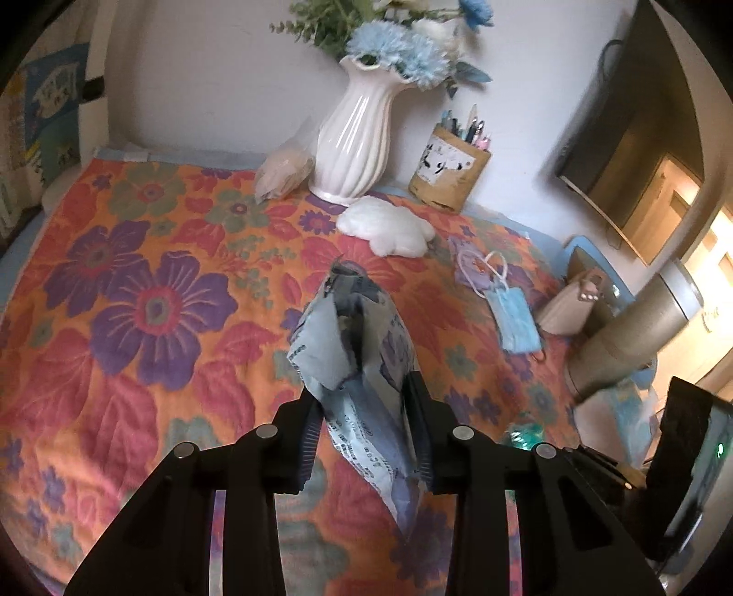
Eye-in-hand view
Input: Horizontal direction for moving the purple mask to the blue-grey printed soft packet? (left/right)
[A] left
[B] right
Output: [A] left
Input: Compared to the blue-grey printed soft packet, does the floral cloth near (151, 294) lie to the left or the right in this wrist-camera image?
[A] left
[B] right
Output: [A] left
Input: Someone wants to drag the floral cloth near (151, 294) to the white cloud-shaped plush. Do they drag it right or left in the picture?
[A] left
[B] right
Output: [B] right
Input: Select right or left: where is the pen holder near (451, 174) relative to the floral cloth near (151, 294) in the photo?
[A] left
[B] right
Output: [B] right
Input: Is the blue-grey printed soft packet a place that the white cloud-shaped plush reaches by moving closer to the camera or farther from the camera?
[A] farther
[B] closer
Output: [B] closer
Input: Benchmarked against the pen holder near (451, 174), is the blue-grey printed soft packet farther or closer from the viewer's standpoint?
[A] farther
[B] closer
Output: [B] closer
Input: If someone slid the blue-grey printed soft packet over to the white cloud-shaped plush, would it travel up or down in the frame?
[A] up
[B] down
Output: [A] up
